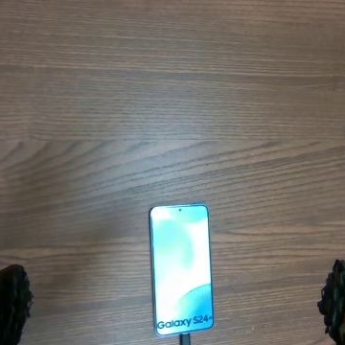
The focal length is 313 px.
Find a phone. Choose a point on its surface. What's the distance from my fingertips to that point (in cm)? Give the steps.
Where the fingertips would meet: pixel (179, 283), depth ≈ 9.5 cm
Phone: pixel (177, 287), depth ≈ 38.7 cm
Ahead = object depth − fingertip depth = 38.7 − 9.5 = 29.2 cm
Right of the fingertips ≈ -0.6 cm
Down from the fingertips ≈ 10.8 cm
Total distance = √(ahead² + right² + down²) = √(29.2² + (-0.6)² + 10.8²) = 31.1 cm
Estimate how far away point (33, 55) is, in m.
0.370
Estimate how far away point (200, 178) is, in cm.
41.2
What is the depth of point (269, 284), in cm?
42.8
